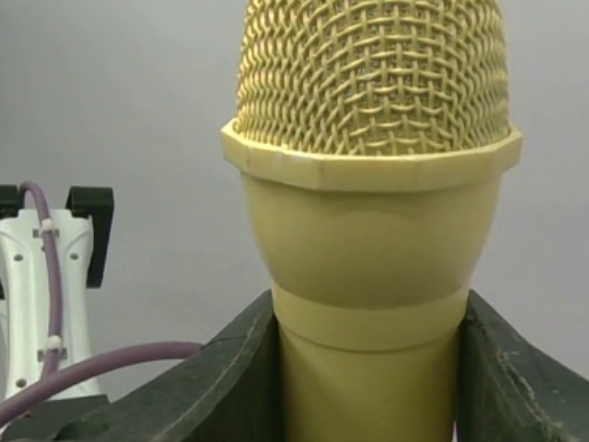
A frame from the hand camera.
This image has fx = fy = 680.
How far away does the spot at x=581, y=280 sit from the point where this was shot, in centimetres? The camera is 74.1 centimetres from the spot at x=581, y=280.
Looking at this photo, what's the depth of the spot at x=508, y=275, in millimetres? The camera is 748 millimetres from the spot at x=508, y=275.
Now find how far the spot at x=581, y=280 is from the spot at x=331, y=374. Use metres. 0.705 metres
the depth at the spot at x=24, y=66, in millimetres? Close to 761 millimetres.
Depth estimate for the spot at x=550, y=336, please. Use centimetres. I'd estimate 75.7 centimetres.
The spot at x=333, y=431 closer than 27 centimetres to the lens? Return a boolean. True
